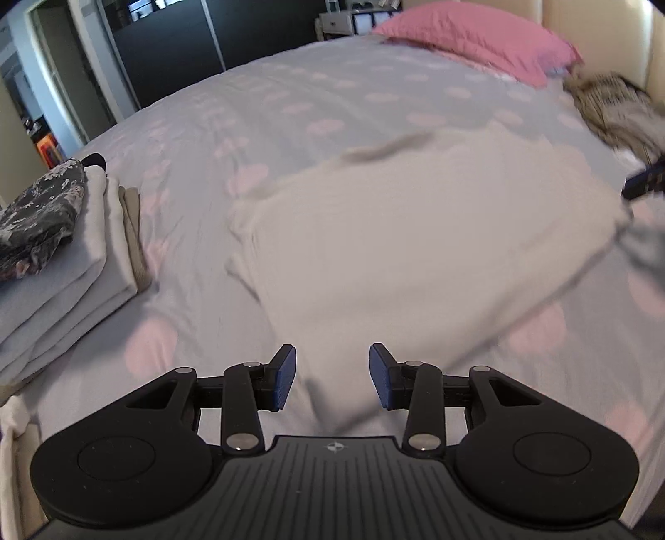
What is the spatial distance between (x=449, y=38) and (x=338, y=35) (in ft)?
3.51

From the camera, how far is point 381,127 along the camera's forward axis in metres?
0.49

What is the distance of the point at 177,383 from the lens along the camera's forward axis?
0.08 metres

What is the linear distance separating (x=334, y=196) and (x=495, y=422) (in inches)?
13.62

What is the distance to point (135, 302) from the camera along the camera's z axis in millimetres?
324

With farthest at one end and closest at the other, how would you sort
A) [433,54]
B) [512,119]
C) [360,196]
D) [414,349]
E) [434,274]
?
[433,54]
[512,119]
[360,196]
[434,274]
[414,349]

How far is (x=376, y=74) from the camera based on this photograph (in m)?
0.72

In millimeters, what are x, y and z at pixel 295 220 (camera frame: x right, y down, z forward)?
(-47, -67, 361)

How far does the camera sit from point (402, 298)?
266mm

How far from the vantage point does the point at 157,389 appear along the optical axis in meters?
0.08

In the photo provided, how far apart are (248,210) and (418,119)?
34.6 cm

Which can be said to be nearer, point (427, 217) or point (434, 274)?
point (434, 274)

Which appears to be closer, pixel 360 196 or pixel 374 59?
pixel 360 196

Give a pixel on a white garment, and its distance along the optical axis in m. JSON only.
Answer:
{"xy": [416, 233], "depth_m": 0.314}

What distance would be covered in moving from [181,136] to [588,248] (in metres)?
0.89

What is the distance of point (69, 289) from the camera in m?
0.22

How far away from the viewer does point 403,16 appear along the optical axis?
34.63 inches

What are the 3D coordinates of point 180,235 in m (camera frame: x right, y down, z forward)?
(-0.217, -0.059, 0.395)
